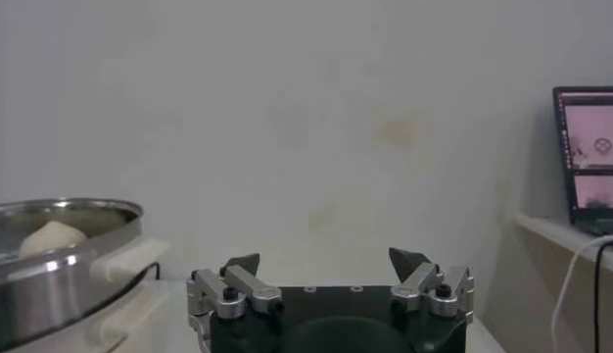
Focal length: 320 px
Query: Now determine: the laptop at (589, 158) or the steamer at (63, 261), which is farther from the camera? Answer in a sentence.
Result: Ranking the laptop at (589, 158) and the steamer at (63, 261) by depth, the farther comes out as the laptop.
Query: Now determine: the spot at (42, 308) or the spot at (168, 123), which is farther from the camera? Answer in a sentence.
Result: Ranking the spot at (42, 308) and the spot at (168, 123) by depth, the farther comes out as the spot at (168, 123).
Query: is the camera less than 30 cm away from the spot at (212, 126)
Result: no
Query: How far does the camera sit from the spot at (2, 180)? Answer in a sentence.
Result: The distance between the lens and the spot at (2, 180) is 69.3 cm.
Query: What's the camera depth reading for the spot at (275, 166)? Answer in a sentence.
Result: From where the picture was taken, the spot at (275, 166) is about 65.1 cm away.
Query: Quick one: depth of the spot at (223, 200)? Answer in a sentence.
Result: In camera coordinates, the spot at (223, 200) has a depth of 66.8 cm.
